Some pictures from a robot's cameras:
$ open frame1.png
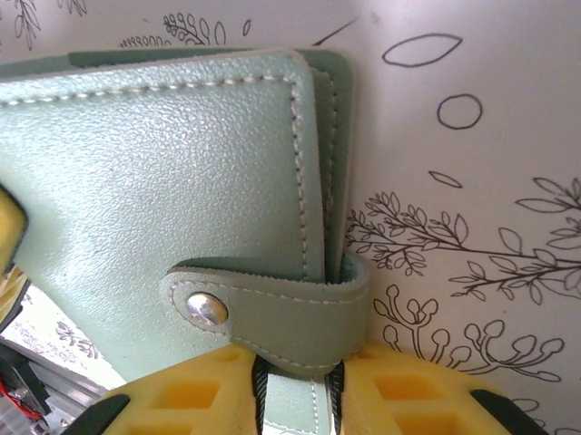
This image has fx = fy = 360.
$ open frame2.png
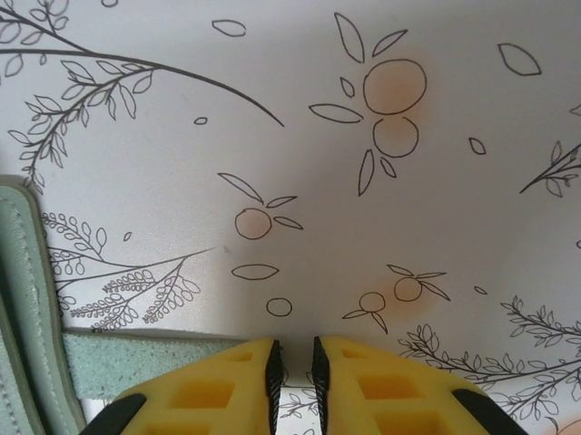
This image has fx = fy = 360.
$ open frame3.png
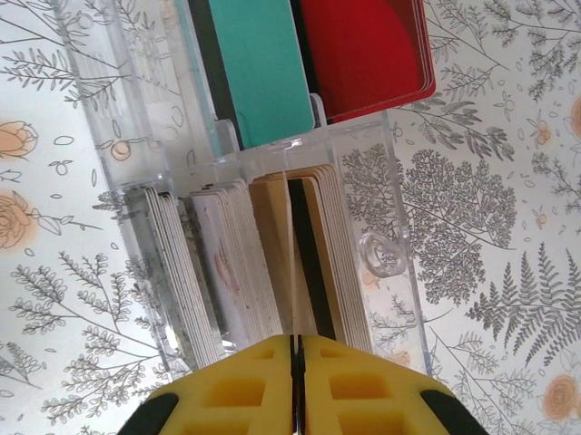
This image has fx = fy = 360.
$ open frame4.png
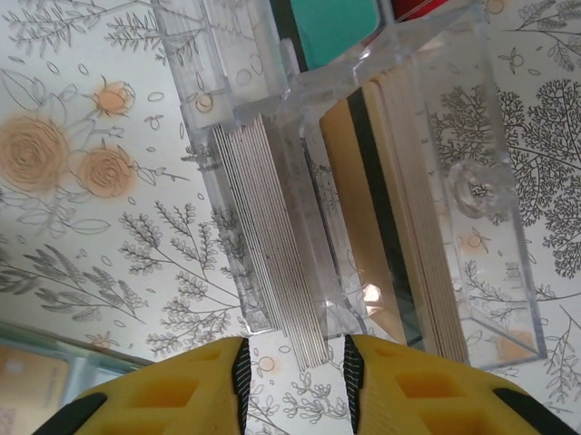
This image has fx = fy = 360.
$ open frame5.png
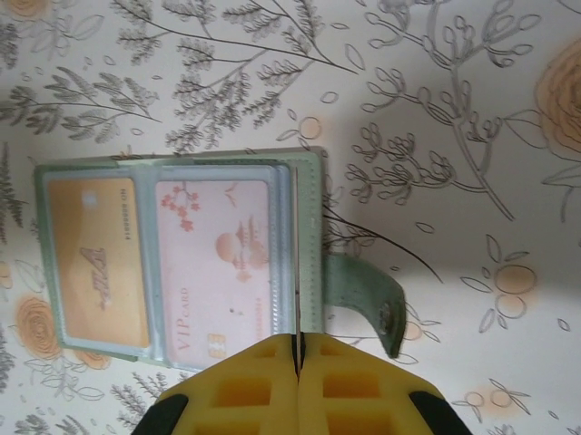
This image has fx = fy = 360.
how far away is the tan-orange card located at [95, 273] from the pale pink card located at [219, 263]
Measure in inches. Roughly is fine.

roughly 3 in

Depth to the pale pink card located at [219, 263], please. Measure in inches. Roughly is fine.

Approximately 6 in.

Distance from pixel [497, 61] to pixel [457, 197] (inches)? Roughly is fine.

It's about 2 in.

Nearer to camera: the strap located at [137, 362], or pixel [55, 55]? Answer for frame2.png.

Pixel [55, 55] is closer to the camera.

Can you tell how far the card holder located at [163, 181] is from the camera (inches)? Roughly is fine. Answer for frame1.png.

The camera is 3 in from the card holder located at [163, 181].

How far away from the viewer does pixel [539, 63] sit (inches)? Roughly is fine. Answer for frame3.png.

I'd say 10 in.

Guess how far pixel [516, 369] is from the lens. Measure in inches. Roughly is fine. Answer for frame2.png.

I'd estimate 4 in.

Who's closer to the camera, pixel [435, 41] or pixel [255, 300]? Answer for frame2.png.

It's pixel [435, 41].

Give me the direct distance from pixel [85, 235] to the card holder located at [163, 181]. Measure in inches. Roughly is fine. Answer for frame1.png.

Just about 1 in.

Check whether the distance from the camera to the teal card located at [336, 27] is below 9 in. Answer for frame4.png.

yes

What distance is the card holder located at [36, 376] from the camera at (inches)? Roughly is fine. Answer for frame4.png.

About 8 in.

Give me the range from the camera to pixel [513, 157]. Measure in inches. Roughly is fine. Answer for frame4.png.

Maybe 7 in.

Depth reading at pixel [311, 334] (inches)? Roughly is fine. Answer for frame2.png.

Roughly 4 in from the viewpoint.

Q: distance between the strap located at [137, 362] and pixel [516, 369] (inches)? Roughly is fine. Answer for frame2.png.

It's about 4 in.

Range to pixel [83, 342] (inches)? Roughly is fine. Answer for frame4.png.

Depth: 8 in.

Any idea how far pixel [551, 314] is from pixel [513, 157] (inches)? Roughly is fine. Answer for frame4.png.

Close to 4 in.

